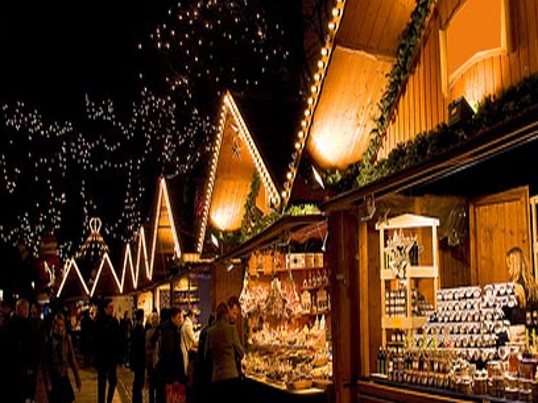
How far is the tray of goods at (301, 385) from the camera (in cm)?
850.8
